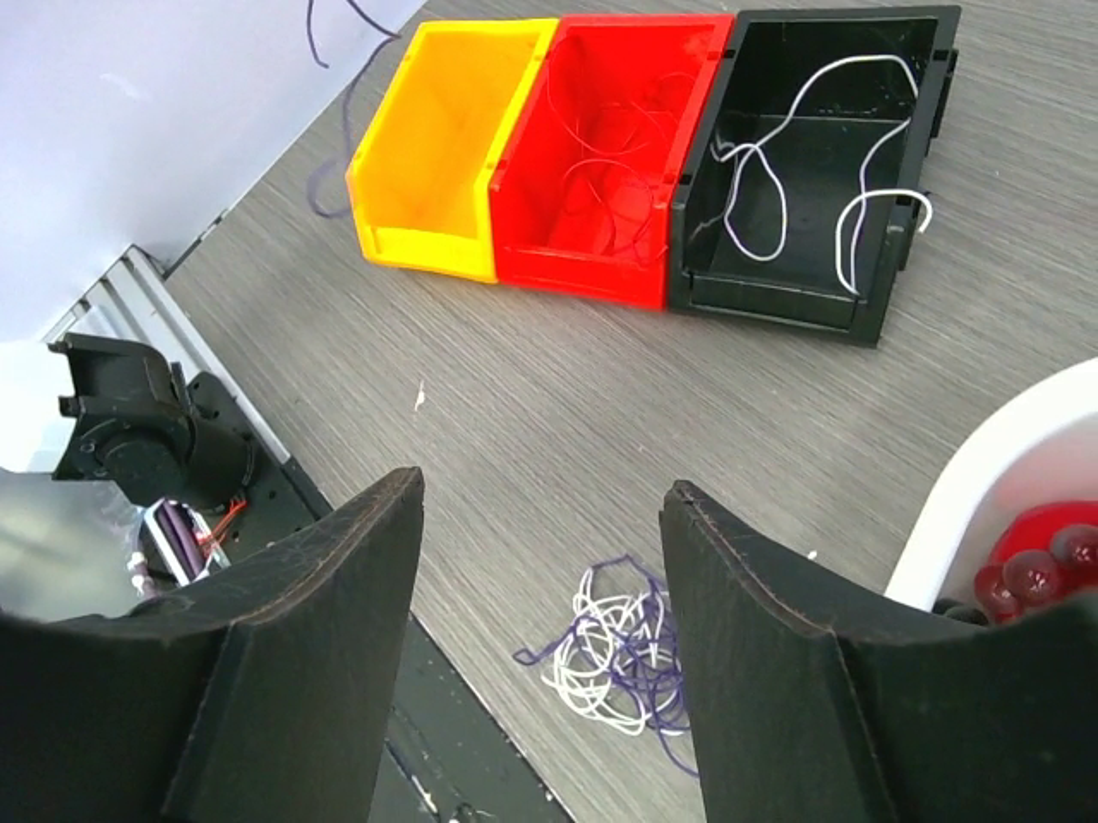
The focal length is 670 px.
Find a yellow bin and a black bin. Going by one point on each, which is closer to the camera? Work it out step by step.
Yellow bin: at (429, 153), depth ≈ 52.9 cm
Black bin: at (860, 102), depth ≈ 41.6 cm
Comparison: 41.6 < 52.9
Closer to the camera: black bin
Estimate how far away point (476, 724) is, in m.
0.39
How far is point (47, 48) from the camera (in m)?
0.53
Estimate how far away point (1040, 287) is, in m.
0.36
